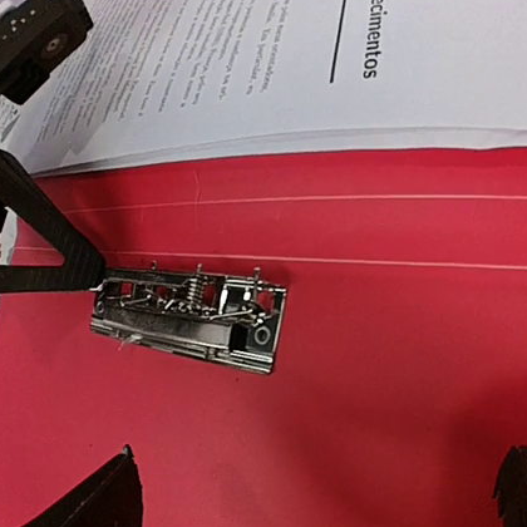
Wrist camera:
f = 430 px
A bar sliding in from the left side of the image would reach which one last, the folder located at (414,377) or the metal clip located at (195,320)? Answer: the folder
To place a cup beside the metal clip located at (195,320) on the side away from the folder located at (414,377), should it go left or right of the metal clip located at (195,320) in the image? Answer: left
